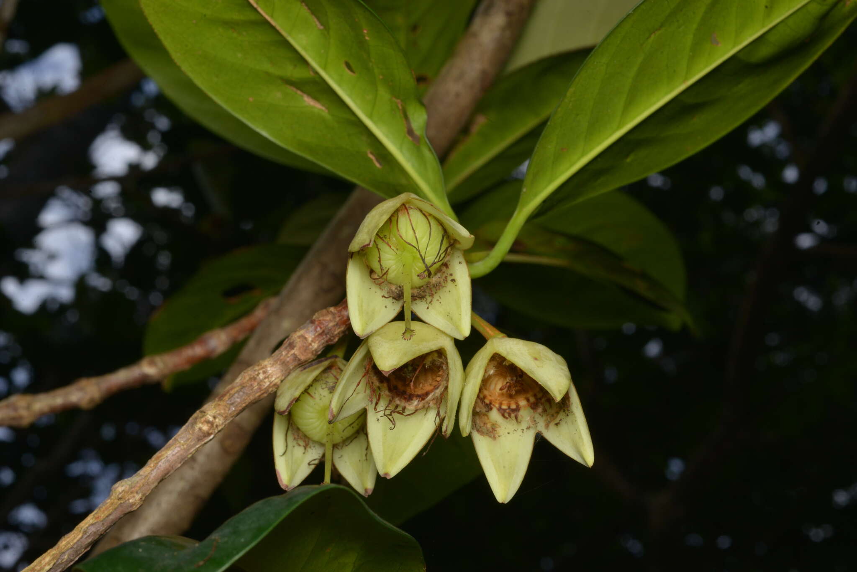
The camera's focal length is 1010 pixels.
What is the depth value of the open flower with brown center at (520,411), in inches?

6 inches from the camera.

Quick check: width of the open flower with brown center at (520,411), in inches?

I'd estimate 1 inch.

